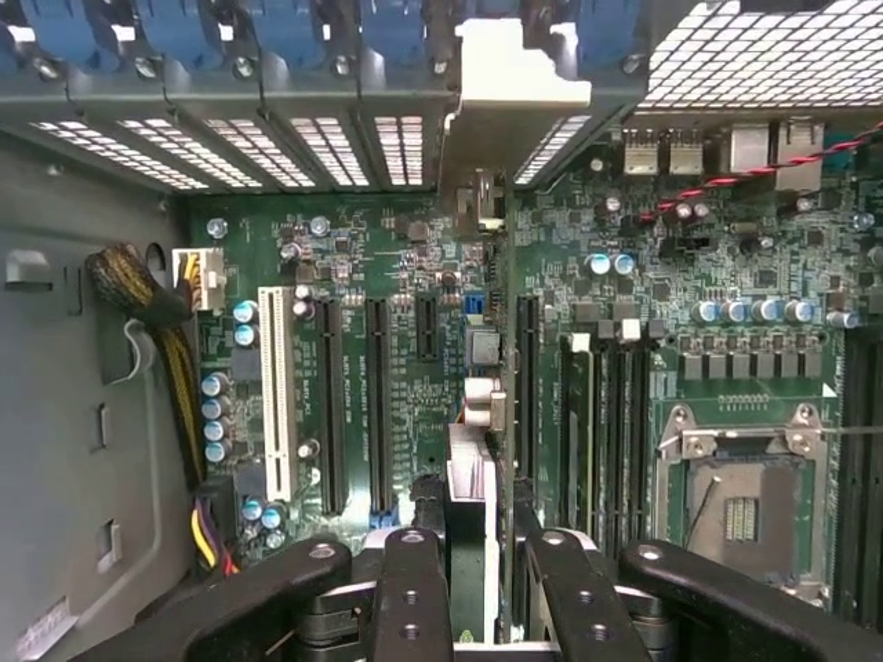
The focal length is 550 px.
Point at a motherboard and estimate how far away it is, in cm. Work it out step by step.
Location: (672, 338)
Edge pixels: (202, 370), (842, 385)
Apparent size = √((842 - 202)² + (385 - 370)²) = 640 px
Physical size ≈ 27.4 cm
Distance = focal length · physical size / apparent size = 550 · 27.4 / 640 = 23.5 cm
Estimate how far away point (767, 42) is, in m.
0.136
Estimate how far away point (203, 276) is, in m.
0.200
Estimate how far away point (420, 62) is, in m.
0.112
